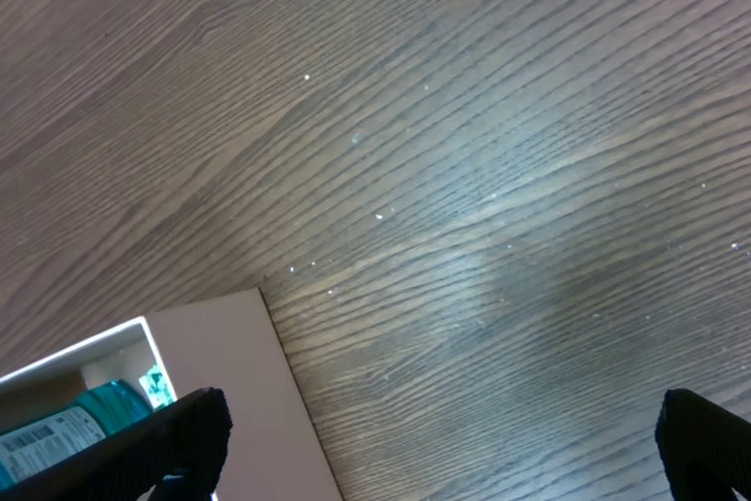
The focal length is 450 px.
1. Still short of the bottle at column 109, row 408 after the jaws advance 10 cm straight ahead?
yes
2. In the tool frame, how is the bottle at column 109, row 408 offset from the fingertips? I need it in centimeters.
24.7 left, 17.6 down and 18.1 forward
